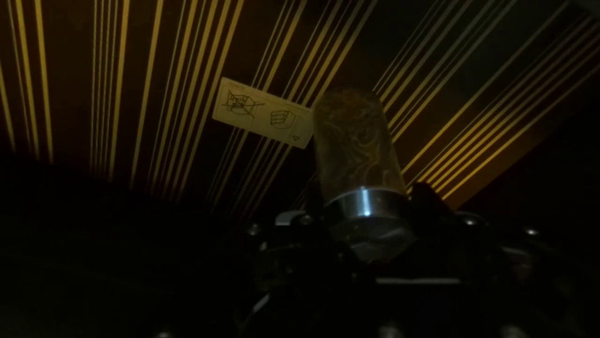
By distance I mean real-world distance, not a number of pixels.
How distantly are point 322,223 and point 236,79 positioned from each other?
0.224 meters

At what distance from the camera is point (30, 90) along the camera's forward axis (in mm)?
332

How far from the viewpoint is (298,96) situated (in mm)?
320

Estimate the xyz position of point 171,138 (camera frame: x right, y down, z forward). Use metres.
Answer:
(-0.139, -0.034, 0.366)

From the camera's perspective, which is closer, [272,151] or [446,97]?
[446,97]

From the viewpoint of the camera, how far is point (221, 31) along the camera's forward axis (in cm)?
28.1

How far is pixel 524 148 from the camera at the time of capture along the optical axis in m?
0.344

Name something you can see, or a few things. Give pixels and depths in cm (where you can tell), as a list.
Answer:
- paper label (262, 113): 33.7 cm
- metal collar (363, 204)
- jar (354, 145)

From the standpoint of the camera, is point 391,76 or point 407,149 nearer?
point 391,76

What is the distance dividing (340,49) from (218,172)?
19.9 centimetres

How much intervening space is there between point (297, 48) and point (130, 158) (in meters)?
0.236

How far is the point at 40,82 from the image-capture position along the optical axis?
32.5 cm

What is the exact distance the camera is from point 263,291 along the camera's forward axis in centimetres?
12.0

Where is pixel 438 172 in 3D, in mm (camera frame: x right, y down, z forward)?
(149, 2, 374)

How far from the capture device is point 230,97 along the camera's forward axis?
32.6 centimetres

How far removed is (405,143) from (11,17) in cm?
36.4

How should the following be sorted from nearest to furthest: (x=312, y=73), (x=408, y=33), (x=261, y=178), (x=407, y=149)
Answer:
(x=408, y=33)
(x=312, y=73)
(x=407, y=149)
(x=261, y=178)

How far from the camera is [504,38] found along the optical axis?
27.1cm
